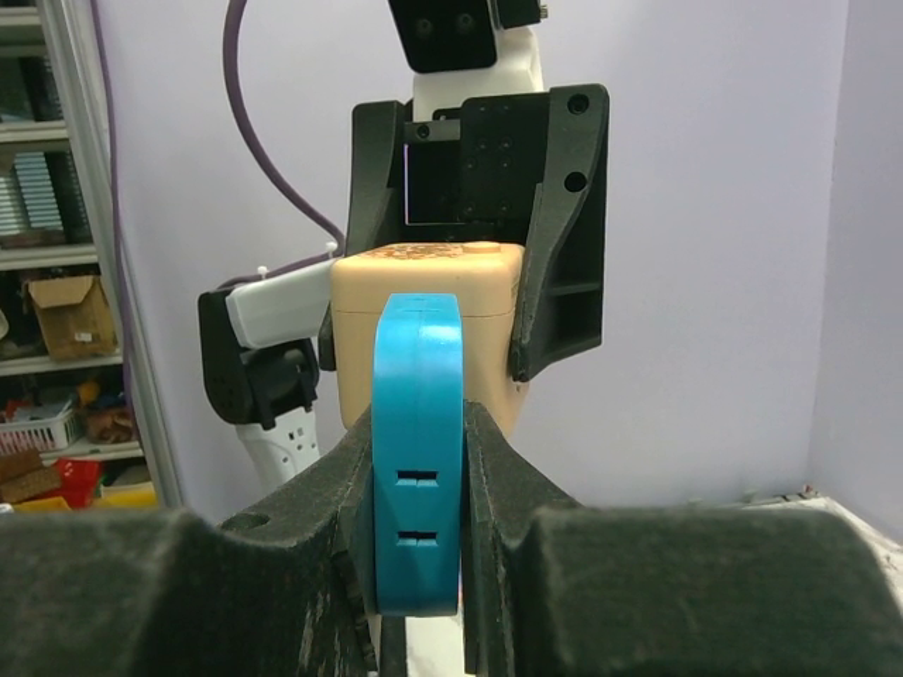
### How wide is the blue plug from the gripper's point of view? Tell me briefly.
From the image, the width of the blue plug is estimated at 16 millimetres.

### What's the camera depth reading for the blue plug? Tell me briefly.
From where the picture was taken, the blue plug is about 96 millimetres away.

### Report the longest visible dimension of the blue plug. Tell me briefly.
Lengthwise, the blue plug comes in at around 63 millimetres.

